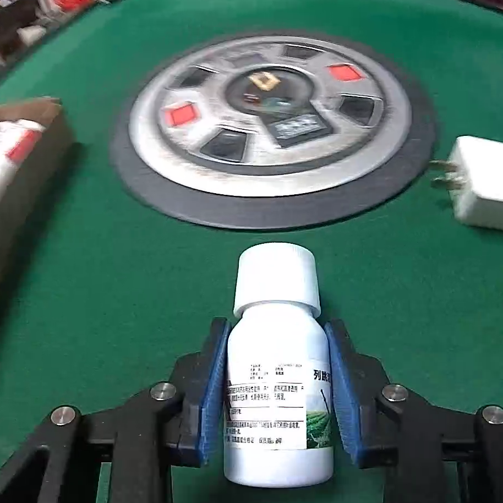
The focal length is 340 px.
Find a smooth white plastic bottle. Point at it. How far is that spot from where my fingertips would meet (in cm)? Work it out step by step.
Where the fingertips would meet: pixel (276, 333), depth ~ 12.9 cm
Smooth white plastic bottle: pixel (278, 397), depth ~ 8.9 cm
Ahead = object depth - fingertip depth = 8.9 - 12.9 = -4.0 cm
Right of the fingertips ~ 0.0 cm
Down from the fingertips ~ 0.8 cm
Distance = sqrt(ahead**2 + right**2 + down**2) = sqrt((-4.0)**2 + 0.0**2 + 0.8**2) = 4.1 cm
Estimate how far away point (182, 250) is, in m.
0.156
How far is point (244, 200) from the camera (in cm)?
16.8
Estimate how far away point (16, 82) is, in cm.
29.3
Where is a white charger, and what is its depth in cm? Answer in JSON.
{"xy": [495, 184], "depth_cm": 14.0}
